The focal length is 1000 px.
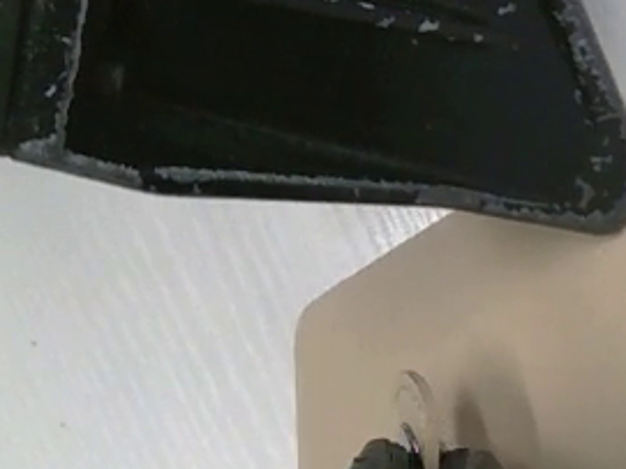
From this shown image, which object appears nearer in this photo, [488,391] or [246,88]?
[246,88]

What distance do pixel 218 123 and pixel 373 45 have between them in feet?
0.070

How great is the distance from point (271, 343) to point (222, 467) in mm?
37

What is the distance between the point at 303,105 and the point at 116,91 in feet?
0.073

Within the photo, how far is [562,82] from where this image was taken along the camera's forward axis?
13.0cm

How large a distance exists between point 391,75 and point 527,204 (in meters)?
0.028

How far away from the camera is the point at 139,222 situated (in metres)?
0.273

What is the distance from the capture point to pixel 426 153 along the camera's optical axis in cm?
13.3

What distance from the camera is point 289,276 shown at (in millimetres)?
253

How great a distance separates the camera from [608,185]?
138mm

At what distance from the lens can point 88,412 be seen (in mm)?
282

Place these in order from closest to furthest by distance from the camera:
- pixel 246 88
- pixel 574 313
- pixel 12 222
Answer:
pixel 246 88 < pixel 574 313 < pixel 12 222

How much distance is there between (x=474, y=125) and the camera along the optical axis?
0.433ft

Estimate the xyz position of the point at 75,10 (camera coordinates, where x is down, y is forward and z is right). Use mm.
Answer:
(-23, 113, -24)

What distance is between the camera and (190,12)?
12.1 cm

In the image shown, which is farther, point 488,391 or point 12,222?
point 12,222

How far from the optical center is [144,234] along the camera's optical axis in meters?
0.272

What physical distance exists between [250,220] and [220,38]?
13.6cm

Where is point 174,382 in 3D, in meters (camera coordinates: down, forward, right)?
(0.040, 0.269, -0.036)

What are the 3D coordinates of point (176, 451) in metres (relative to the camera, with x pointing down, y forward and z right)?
(0.058, 0.269, -0.036)

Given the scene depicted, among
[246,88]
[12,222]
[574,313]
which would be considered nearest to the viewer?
[246,88]

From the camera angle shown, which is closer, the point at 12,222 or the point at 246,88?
the point at 246,88
